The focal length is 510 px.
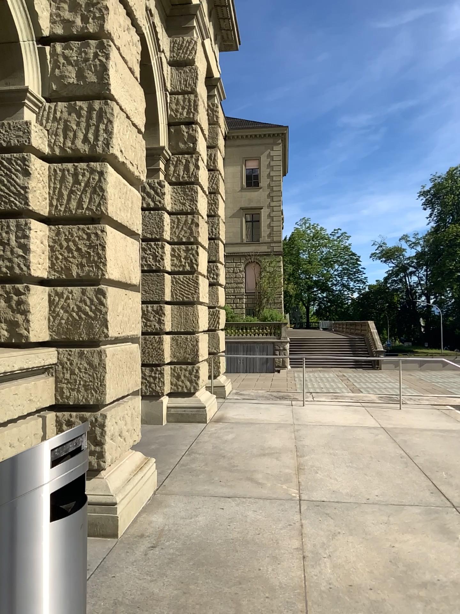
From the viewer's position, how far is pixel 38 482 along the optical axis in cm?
171

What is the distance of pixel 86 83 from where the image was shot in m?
4.23

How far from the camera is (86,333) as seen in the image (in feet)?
13.7

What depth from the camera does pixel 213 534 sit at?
383 cm

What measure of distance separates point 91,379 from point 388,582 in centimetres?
256

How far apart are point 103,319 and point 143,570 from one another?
1897mm

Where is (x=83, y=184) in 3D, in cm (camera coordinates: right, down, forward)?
(-120, -95, 421)

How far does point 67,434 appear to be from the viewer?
220 cm

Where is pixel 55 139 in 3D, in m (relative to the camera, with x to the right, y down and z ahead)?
(-1.43, -1.33, 4.20)

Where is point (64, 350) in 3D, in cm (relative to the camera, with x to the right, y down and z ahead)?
(-133, 40, 412)

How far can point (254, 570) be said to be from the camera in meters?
3.34

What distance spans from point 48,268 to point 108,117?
134cm

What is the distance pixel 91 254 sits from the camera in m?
4.17

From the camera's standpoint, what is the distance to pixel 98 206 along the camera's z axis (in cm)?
420

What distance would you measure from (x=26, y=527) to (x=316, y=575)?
7.46ft

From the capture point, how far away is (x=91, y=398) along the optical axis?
4.11 m
